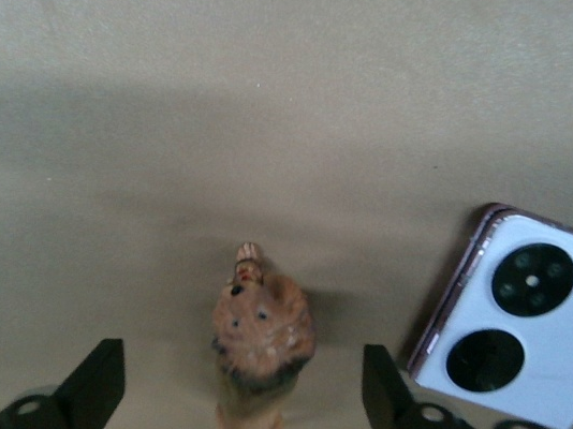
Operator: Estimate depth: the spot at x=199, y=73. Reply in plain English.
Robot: Maybe 15.9 cm.
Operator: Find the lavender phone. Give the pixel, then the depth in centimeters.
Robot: x=520, y=317, 17.3 cm
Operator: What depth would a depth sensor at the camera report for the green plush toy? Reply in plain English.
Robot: No green plush toy in view, so I can't say.
